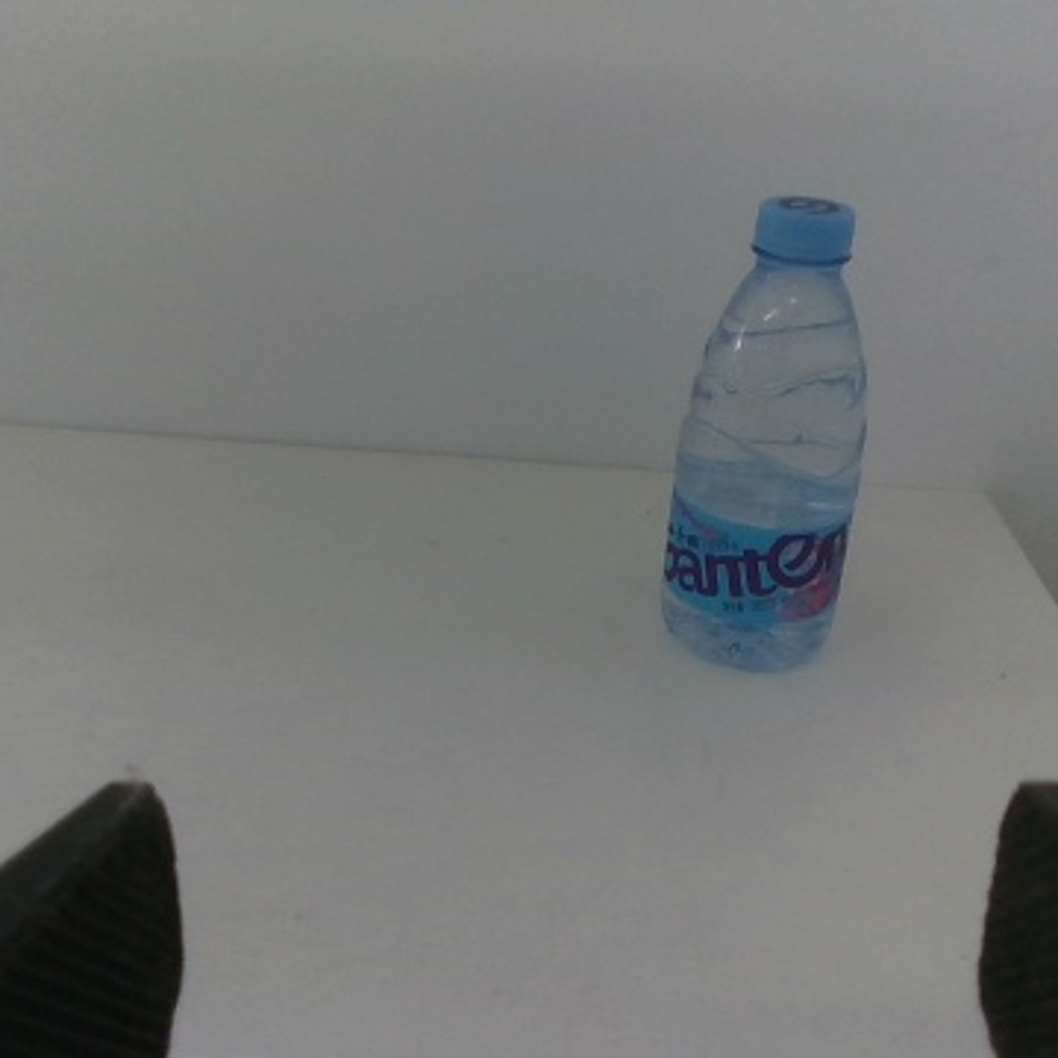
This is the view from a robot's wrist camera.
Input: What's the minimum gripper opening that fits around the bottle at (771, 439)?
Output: The real width of the bottle at (771, 439) is roughly 6.1 centimetres.
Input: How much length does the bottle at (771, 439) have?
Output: The length of the bottle at (771, 439) is about 16.6 centimetres.
